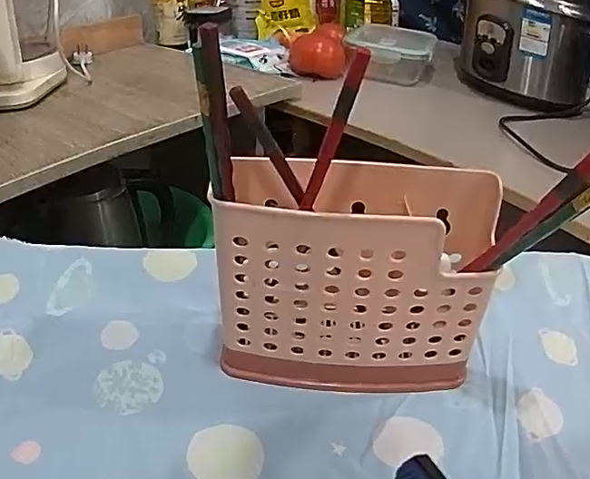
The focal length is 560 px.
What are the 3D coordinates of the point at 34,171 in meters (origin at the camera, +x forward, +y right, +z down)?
(0.541, -0.270, -0.077)

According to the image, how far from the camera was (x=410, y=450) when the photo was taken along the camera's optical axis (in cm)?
34.9

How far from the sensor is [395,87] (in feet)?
2.994

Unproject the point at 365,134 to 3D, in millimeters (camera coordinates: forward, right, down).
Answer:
(745, 98, -141)

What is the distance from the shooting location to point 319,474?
331 millimetres

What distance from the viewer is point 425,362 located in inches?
15.23

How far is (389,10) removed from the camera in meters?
1.097

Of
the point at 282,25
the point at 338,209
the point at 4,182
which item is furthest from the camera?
the point at 282,25

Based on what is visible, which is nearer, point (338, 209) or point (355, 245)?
point (355, 245)

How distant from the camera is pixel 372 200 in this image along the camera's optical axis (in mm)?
385

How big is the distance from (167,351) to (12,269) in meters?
0.180

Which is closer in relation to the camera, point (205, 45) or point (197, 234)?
point (205, 45)

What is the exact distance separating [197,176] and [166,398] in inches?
25.35

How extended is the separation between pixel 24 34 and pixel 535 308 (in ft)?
2.440

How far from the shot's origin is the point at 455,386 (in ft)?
1.312

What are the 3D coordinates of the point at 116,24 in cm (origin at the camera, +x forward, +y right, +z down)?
(96.2, -31.5, -41.5)

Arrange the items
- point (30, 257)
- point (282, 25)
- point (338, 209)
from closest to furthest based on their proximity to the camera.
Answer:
point (338, 209) < point (30, 257) < point (282, 25)

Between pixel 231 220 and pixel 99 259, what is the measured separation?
0.211m

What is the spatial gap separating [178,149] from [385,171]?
643 mm

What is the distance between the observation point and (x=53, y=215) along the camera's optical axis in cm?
77.6

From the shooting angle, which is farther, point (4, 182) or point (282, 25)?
point (282, 25)

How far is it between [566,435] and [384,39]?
740mm

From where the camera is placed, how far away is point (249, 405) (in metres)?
0.377
